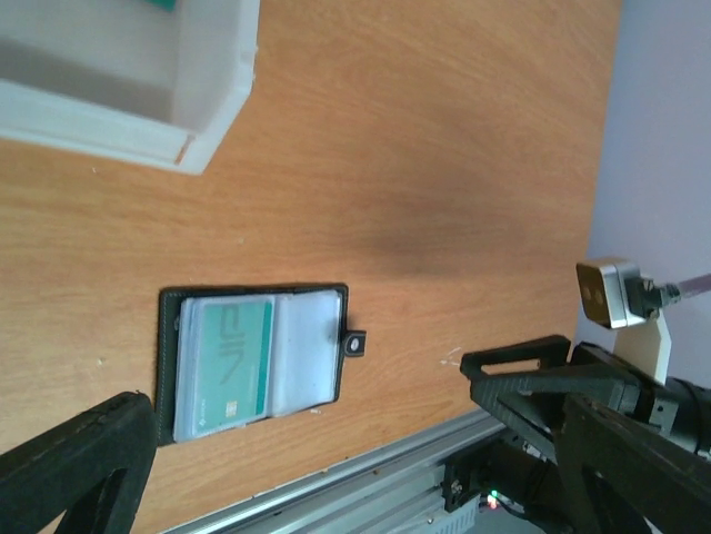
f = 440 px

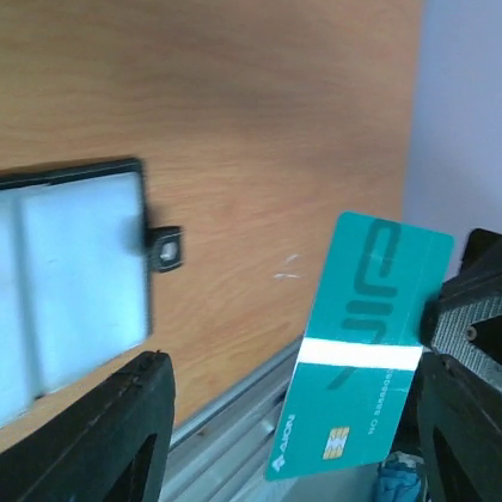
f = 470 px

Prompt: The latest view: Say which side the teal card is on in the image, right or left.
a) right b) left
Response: a

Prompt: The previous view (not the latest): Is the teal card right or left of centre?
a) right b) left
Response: b

